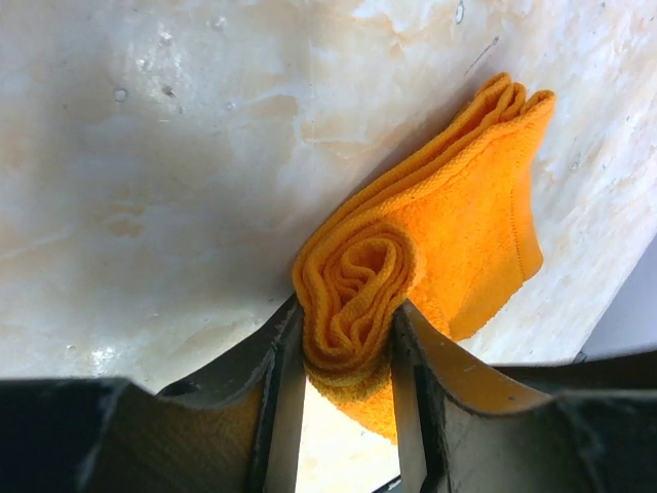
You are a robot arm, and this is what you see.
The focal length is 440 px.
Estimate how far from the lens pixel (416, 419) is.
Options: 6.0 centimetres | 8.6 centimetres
8.6 centimetres

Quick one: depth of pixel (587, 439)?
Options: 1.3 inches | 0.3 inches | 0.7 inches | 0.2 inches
1.3 inches

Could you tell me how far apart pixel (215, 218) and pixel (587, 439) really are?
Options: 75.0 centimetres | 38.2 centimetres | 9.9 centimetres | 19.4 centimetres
9.9 centimetres

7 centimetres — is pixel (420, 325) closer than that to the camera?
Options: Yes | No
No

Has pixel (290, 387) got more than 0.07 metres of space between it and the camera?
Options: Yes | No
Yes

